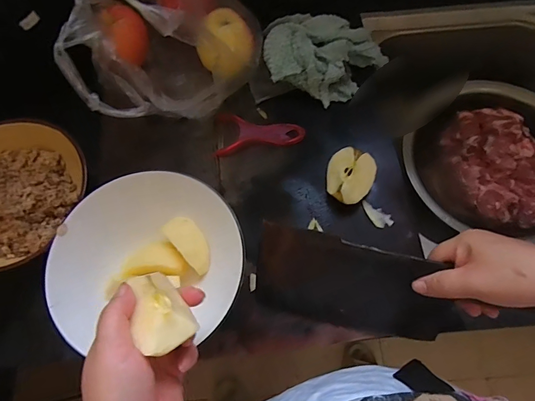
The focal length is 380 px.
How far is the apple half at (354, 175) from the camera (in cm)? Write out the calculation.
Edge pixels: (350, 146), (350, 204)
True size ≈ 7.1 cm
Apparent size = 204 - 146 = 58 px
Distance = focal length * true size / apparent size = 380 * 7.1 / 58 = 46.5 cm
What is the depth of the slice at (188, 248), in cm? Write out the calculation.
Edge pixels: (169, 221), (209, 269)
True size ≈ 6.8 cm
Apparent size = sqrt((209 - 169)^2 + (269 - 221)^2) = 62 px
Distance = focal length * true size / apparent size = 380 * 6.8 / 62 = 41.7 cm
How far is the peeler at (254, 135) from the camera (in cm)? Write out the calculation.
Edge pixels: (219, 121), (304, 129)
True size ≈ 11.3 cm
Apparent size = sqrt((304 - 219)^2 + (129 - 121)^2) = 85 px
Distance = focal length * true size / apparent size = 380 * 11.3 / 85 = 50.5 cm
